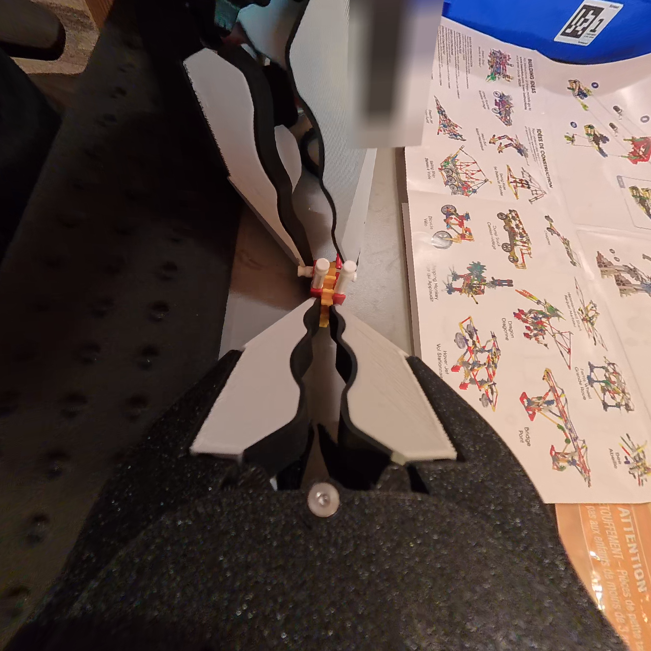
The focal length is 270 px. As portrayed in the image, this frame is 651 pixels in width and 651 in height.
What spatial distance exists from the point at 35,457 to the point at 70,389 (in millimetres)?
26

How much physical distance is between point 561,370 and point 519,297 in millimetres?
48

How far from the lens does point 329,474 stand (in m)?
0.14

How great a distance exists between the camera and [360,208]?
125mm

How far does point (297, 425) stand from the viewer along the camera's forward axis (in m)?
0.07

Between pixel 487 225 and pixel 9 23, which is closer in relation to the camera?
pixel 487 225

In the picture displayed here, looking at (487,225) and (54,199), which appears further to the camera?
(487,225)

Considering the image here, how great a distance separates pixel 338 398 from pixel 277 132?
0.14 meters

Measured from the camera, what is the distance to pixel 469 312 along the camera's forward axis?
167 millimetres

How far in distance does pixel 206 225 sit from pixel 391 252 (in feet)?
0.38

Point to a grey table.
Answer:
(383, 197)

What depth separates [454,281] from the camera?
0.565 ft

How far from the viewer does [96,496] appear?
0.11 metres

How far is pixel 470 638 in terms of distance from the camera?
0.04 meters

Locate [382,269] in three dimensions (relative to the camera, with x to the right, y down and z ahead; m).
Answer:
(0.037, -0.037, 0.179)

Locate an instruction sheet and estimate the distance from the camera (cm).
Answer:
(528,281), 17.8 cm

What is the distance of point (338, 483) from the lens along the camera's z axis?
0.14 m

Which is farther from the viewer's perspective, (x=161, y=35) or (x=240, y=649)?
(x=161, y=35)

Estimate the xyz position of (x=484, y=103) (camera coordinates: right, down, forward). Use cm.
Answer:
(13.6, -19.0, 23.4)
